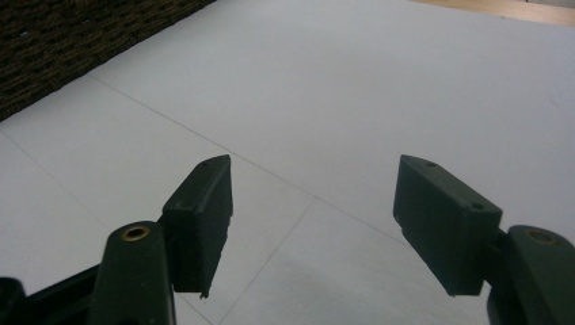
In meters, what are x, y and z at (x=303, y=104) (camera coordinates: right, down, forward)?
(0.014, -0.048, 0.249)

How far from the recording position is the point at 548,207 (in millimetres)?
170

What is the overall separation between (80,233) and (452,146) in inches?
10.05

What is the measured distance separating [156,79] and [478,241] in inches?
11.87

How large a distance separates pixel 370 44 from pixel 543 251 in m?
0.279

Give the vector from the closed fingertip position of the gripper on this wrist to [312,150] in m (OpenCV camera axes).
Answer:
(0.010, -0.015, 0.103)

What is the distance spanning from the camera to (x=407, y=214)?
9.3 centimetres

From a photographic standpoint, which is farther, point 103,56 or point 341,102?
point 103,56

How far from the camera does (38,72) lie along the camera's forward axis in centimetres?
27.7

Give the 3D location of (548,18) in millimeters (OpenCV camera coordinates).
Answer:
(302, -166, 339)

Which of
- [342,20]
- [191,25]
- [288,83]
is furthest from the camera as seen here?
[191,25]

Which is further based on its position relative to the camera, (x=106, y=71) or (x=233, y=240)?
(x=106, y=71)

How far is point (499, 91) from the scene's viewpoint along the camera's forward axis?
0.781 ft

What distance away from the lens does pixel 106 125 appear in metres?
0.254

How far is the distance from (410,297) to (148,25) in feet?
1.230

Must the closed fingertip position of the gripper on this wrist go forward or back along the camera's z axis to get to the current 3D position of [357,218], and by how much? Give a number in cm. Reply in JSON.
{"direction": "forward", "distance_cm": 6.5}

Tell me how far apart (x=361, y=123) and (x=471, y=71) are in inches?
4.72

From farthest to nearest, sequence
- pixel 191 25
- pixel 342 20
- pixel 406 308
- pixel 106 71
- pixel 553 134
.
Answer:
pixel 191 25 > pixel 342 20 > pixel 106 71 > pixel 553 134 > pixel 406 308

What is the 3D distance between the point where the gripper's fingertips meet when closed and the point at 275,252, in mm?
74

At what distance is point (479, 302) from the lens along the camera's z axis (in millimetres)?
142

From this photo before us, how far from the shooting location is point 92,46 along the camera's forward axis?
1.001 feet

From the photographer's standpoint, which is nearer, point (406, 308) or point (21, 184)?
point (406, 308)

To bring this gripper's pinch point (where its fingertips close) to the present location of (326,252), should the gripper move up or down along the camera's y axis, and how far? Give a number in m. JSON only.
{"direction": "down", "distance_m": 0.045}

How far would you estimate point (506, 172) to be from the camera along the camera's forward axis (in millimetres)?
188

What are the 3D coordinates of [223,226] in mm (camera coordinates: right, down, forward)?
(-19, 19, 88)

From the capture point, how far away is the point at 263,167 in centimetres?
21.0

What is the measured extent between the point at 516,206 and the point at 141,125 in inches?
10.88
